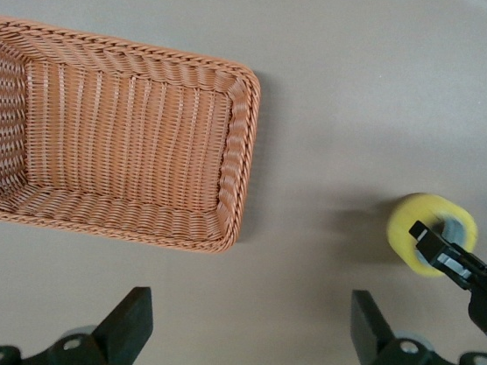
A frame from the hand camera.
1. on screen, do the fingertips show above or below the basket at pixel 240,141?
below
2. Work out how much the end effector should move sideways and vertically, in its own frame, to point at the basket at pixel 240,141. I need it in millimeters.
left 32 millimeters, up 87 millimeters
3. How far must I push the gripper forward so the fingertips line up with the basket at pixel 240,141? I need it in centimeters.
about 27.3 centimeters
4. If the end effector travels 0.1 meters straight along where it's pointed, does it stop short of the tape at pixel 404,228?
yes
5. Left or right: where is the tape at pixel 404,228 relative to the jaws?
right
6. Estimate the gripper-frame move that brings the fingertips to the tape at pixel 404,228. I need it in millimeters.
right 194 millimeters, down 34 millimeters, forward 311 millimeters
